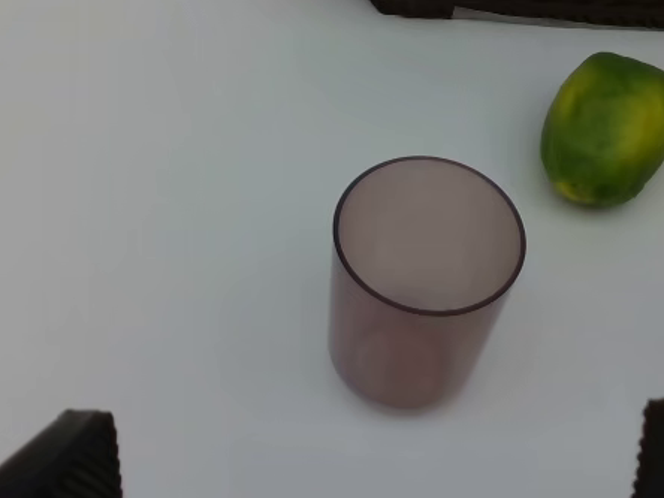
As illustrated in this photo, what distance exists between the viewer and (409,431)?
392mm

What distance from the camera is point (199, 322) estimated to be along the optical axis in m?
0.415

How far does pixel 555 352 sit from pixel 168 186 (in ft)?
0.670

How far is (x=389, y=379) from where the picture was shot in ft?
1.181

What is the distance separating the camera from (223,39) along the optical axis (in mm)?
513

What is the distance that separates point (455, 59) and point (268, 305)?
19.4 centimetres

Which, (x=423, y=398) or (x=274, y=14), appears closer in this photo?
(x=423, y=398)

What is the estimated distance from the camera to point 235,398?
39.6 cm

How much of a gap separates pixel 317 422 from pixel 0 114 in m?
0.234

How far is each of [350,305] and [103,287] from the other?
14.4 centimetres

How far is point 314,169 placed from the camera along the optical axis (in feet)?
1.531

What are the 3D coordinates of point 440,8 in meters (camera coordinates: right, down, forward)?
(0.063, -0.141, 0.525)

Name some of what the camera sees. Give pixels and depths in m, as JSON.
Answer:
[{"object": "green fruit", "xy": [610, 127], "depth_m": 0.423}, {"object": "upright mauve cup", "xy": [426, 280], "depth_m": 0.386}]

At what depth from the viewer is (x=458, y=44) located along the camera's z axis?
1.719ft

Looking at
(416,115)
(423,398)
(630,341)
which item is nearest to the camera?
(423,398)

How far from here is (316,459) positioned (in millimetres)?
383

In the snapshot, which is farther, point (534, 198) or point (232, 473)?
point (534, 198)

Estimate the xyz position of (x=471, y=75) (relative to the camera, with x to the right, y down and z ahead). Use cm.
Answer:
(8.0, -9.9, 51.1)
